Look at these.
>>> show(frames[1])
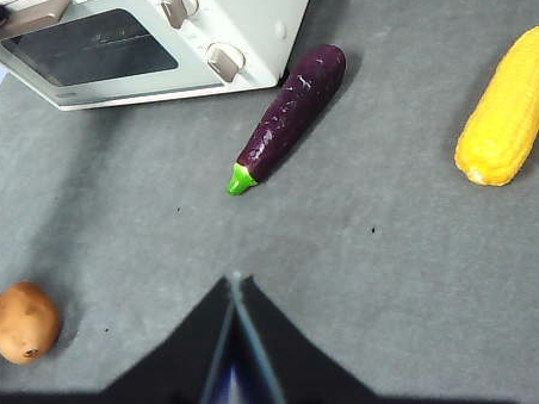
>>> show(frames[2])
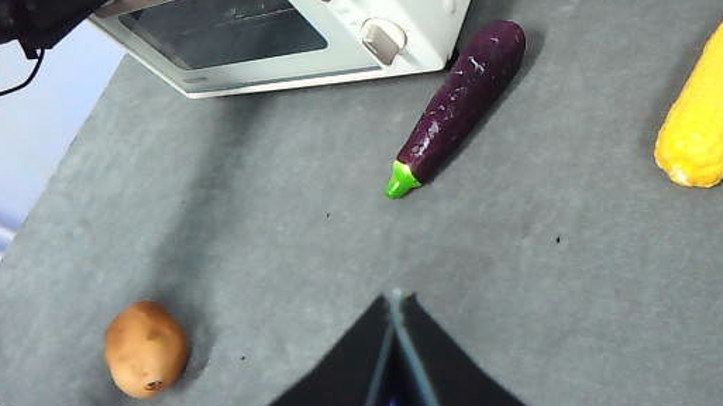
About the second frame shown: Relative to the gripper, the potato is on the left.
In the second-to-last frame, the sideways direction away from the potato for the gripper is right.
